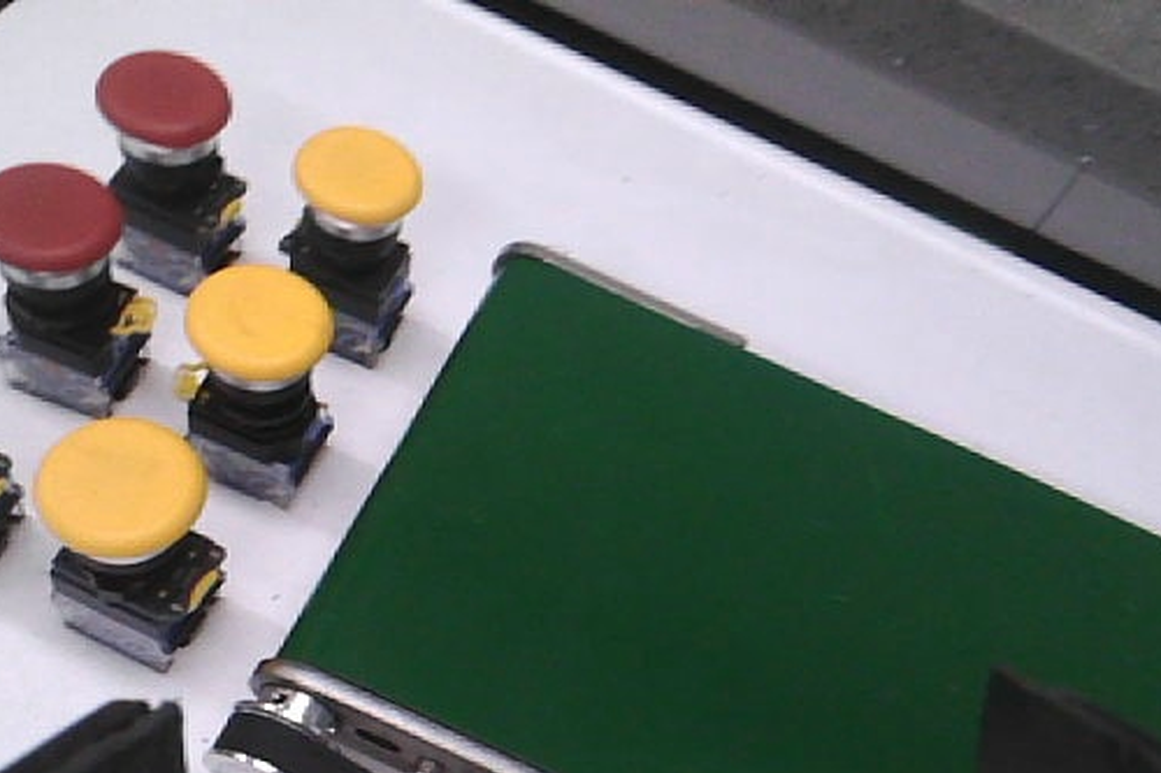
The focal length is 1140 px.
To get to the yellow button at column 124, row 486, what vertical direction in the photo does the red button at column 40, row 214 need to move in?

Down

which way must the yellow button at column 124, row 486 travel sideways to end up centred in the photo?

Right

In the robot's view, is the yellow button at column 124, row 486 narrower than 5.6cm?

Yes

